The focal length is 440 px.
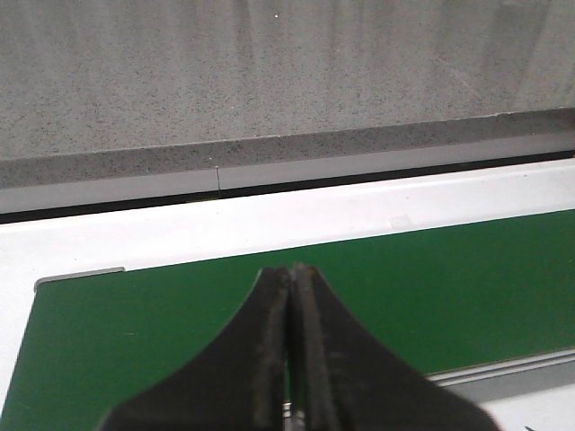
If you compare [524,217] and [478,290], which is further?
[524,217]

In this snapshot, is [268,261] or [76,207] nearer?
[268,261]

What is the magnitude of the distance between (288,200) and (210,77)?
220 millimetres

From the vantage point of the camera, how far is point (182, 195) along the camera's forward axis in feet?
1.942

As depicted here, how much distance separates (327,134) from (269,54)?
0.193 m

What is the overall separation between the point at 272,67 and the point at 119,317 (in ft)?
1.411

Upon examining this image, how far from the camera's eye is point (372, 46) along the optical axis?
0.668 meters

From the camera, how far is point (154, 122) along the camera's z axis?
56.1 centimetres

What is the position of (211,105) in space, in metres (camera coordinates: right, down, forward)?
(-0.104, -0.122, 0.598)

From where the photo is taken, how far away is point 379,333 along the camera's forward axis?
1.196 feet

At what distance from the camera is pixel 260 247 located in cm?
52.9

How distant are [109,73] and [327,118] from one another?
0.327 m

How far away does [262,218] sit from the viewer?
567 millimetres

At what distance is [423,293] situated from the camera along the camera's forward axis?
39.5 centimetres

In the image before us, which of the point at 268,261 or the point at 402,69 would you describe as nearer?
the point at 268,261

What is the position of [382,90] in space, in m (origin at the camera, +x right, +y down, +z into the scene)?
(0.136, -0.152, 0.637)

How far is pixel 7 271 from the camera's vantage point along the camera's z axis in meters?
0.497

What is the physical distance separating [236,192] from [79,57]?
0.988ft

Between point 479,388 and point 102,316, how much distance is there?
0.337 metres

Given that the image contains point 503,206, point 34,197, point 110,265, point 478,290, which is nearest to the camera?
point 478,290

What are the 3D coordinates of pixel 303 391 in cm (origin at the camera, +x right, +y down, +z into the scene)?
(0.3, 3.5, 7.8)

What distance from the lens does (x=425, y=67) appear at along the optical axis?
2.258ft

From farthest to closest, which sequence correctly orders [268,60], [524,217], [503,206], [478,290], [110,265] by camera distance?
1. [268,60]
2. [503,206]
3. [110,265]
4. [524,217]
5. [478,290]
